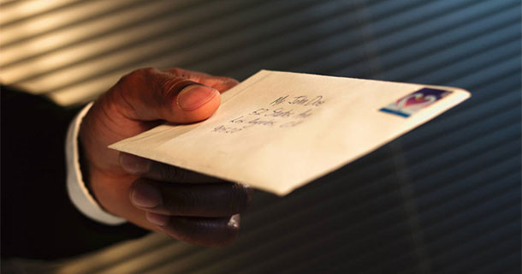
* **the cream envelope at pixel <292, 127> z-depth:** 36.4 cm
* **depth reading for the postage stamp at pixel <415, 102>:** 34.8 cm
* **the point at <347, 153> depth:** 32.8 cm
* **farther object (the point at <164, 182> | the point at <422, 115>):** the point at <164, 182>
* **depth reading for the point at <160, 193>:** 51.5 cm
